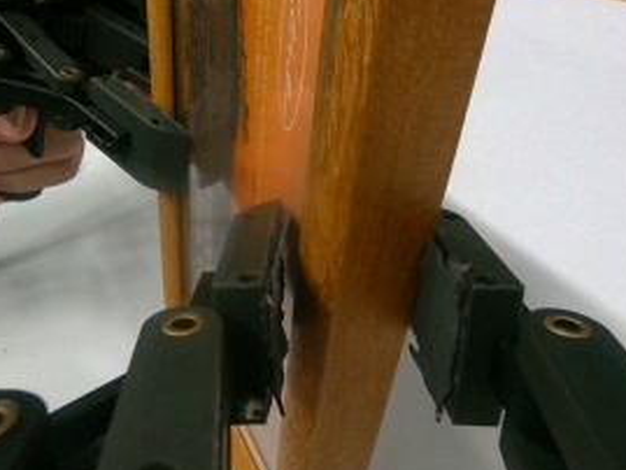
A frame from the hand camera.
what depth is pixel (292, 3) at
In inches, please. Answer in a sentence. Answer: The camera sees pixel (292, 3) at a depth of 3.3 in.
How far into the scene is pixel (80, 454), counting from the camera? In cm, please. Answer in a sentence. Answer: Pixel (80, 454) is at a depth of 6.4 cm.
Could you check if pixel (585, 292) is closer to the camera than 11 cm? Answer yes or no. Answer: No
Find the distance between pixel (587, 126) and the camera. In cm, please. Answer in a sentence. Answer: Along the camera's viewing axis, pixel (587, 126) is 29.1 cm out.
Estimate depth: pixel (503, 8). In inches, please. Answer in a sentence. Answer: Along the camera's viewing axis, pixel (503, 8) is 16.4 in out.
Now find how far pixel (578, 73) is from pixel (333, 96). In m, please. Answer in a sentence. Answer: Measured point to point, pixel (333, 96) and pixel (578, 73) are 0.322 m apart.
